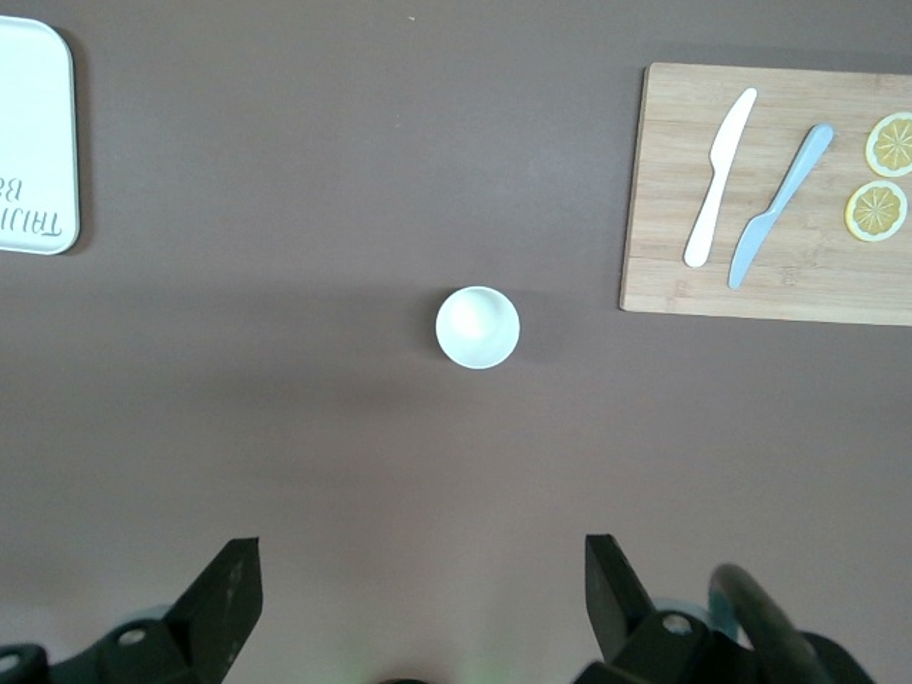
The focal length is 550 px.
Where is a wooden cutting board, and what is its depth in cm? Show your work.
Position in the image: (812, 271)
Endpoints: (766, 316), (778, 70)
Size in the image = sqrt((778 - 766)^2 + (316 - 70)^2) = 246 px
Real size: about 23.8 cm
Depth = focal length * real size / size in the image = 550 * 23.8 / 246 = 53.2 cm
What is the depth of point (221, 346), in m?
0.589
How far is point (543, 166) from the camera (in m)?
0.549
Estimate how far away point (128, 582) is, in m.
0.648
